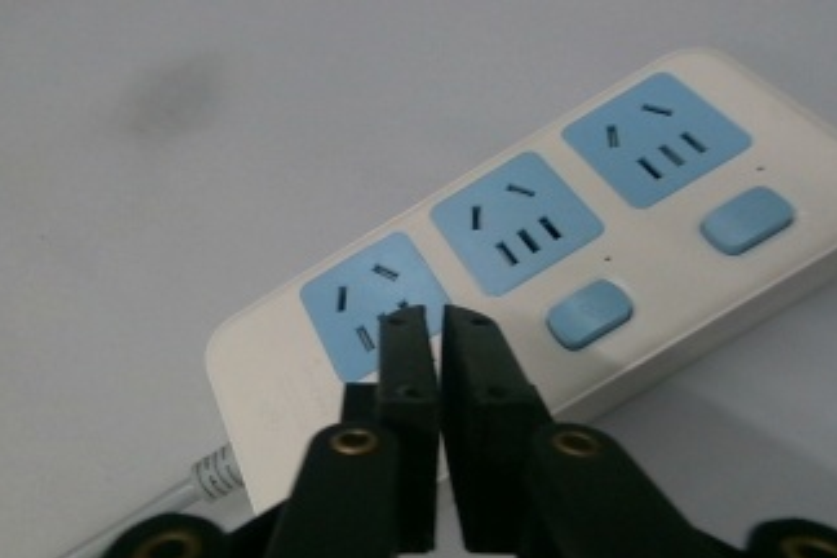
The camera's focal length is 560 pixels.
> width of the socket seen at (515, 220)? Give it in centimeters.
Approx. 3.3 centimeters
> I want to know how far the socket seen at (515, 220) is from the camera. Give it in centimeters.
Approx. 14.6 centimeters
